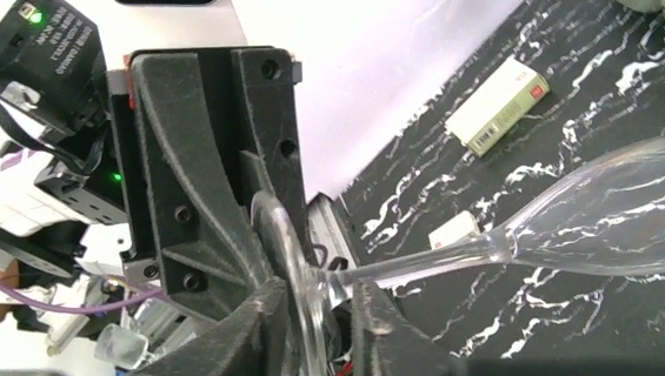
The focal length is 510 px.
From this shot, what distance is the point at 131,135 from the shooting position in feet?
0.665

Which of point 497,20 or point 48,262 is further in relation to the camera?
point 497,20

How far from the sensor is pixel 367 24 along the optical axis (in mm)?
730

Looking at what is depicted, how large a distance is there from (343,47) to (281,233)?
604mm

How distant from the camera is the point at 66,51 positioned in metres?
0.245

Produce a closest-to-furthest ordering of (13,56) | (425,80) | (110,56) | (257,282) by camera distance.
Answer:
(257,282) < (110,56) < (13,56) < (425,80)

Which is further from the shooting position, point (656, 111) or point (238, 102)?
point (656, 111)

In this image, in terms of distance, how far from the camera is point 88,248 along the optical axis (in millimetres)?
520

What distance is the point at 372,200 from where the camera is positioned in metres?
0.743

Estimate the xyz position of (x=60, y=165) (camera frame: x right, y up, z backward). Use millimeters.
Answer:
(-171, 14, -325)

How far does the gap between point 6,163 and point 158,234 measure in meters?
0.331

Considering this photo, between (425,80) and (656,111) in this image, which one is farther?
(425,80)

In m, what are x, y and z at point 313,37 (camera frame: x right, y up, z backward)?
(-0.026, 0.207, -0.722)

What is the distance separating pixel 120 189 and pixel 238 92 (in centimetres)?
15.3

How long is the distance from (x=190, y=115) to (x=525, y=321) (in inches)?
15.26

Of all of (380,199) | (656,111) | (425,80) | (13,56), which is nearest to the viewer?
(13,56)

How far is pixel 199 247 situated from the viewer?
8.00 inches

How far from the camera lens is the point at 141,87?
0.599 ft

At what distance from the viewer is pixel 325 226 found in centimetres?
80.0

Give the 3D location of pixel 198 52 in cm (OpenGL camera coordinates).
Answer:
(-5.1, 5.1, -19.9)

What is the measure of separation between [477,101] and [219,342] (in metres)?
0.587

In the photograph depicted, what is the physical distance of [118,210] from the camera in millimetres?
322

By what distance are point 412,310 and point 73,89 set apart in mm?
429
